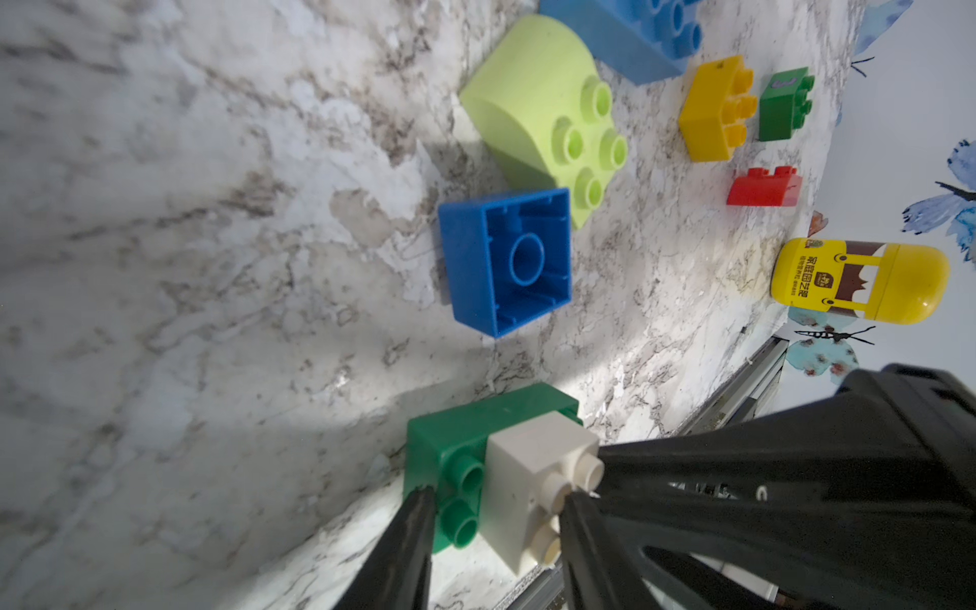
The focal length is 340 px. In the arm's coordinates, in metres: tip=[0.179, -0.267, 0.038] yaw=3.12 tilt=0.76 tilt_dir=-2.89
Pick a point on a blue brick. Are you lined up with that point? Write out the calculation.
Blue brick: at (503, 234)
Where the gripper would land if lowered straight down: (492, 504)
Gap right in the image ≈ 0.012 m
Gap up in the image ≈ 0.068 m
Image right, in the arm's axes = (cos(yaw), sin(yaw)) = (cos(3.12), sin(3.12)) = (-1.000, 0.022)
Image up, in the arm's axes = (-sin(yaw), cos(yaw)) = (-0.022, -1.000)
Move = gap right * image right + gap up * image up = 0.012 * (-1.000, 0.022) + 0.068 * (-0.022, -1.000) = (-0.013, -0.068) m
New position = tip + move = (0.179, -0.267) + (-0.013, -0.068) = (0.166, -0.335) m
Length of the move = sqrt((-0.013)^2 + (-0.068)^2) = 0.069 m
Lined up (within 0.02 m)? 0.069 >= 0.02, so no
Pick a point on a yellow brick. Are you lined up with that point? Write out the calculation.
Yellow brick: at (720, 104)
Where the gripper would land if lowered straight down: (492, 504)
Gap right in the image ≈ 0.152 m
Gap up in the image ≈ 0.118 m
Image right, in the arm's axes = (cos(yaw), sin(yaw)) = (cos(3.12), sin(3.12)) = (-1.000, 0.022)
Image up, in the arm's axes = (-sin(yaw), cos(yaw)) = (-0.022, -1.000)
Move = gap right * image right + gap up * image up = 0.152 * (-1.000, 0.022) + 0.118 * (-0.022, -1.000) = (-0.155, -0.115) m
New position = tip + move = (0.179, -0.267) + (-0.155, -0.115) = (0.024, -0.382) m
Length of the move = sqrt((-0.155)^2 + (-0.115)^2) = 0.193 m
Lined up (within 0.02 m)? 0.193 >= 0.02, so no
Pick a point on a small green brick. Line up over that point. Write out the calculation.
Small green brick: at (784, 104)
Where the gripper would land if lowered straight down: (492, 504)
Gap right in the image ≈ 0.284 m
Gap up in the image ≈ 0.139 m
Image right, in the arm's axes = (cos(yaw), sin(yaw)) = (cos(3.12), sin(3.12)) = (-1.000, 0.022)
Image up, in the arm's axes = (-sin(yaw), cos(yaw)) = (-0.022, -1.000)
Move = gap right * image right + gap up * image up = 0.284 * (-1.000, 0.022) + 0.139 * (-0.022, -1.000) = (-0.287, -0.133) m
New position = tip + move = (0.179, -0.267) + (-0.287, -0.133) = (-0.108, -0.400) m
Length of the move = sqrt((-0.287)^2 + (-0.133)^2) = 0.316 m
Lined up before the move (within 0.02 m)? 0.316 >= 0.02, so no
